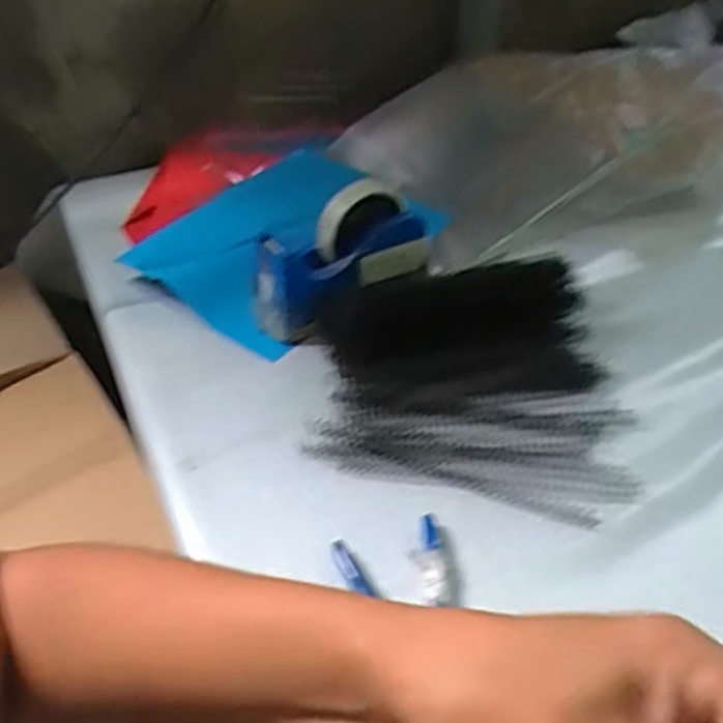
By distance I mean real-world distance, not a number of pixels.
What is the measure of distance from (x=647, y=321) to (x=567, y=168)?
0.23m

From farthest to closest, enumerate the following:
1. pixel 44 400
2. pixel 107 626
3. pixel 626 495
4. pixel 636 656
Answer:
pixel 44 400, pixel 626 495, pixel 107 626, pixel 636 656

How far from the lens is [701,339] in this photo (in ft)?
2.23

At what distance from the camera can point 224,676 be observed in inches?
10.19

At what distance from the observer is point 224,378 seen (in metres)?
0.63

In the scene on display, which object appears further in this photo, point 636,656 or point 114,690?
point 114,690

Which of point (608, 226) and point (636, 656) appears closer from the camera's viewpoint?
point (636, 656)

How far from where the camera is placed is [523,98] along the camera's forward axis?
932mm

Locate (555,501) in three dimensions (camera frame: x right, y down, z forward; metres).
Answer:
(0.137, 0.099, 0.539)

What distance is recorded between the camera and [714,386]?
0.63 metres

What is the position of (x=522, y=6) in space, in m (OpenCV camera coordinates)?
(0.231, -0.510, 1.103)

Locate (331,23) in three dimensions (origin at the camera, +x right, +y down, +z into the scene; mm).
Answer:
(-36, -417, 945)

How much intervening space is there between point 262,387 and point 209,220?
235 millimetres

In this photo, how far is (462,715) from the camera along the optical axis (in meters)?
0.21

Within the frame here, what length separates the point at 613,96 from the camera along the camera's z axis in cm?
86.3

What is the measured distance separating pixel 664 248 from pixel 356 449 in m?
0.45

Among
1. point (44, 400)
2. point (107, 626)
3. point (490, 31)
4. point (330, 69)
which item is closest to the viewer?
point (107, 626)

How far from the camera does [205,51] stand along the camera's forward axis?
738 millimetres

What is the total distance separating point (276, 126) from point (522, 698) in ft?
3.07

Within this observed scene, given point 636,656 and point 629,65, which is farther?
point 629,65

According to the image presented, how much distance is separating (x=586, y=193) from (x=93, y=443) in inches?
21.81

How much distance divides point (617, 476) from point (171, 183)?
560 mm

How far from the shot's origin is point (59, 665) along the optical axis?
11.30 inches
